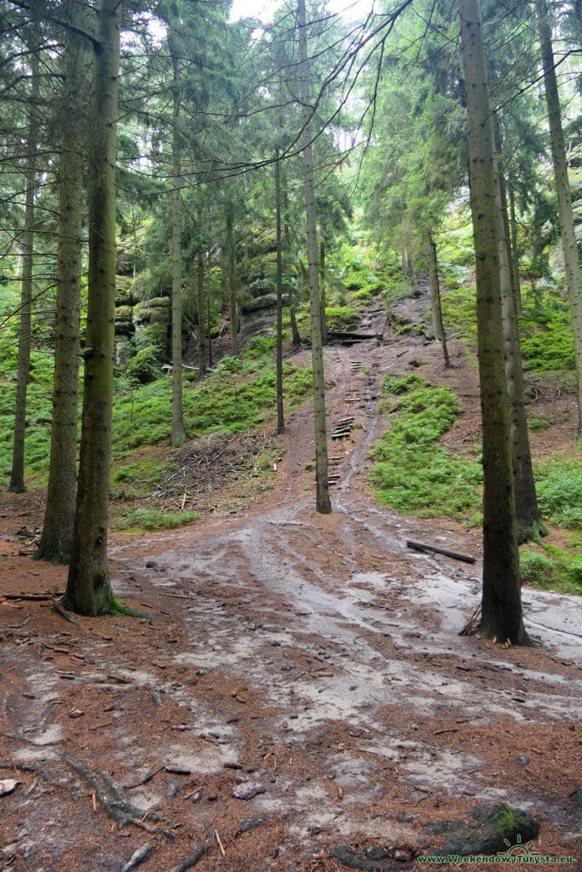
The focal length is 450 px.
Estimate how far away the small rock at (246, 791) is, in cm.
240.8
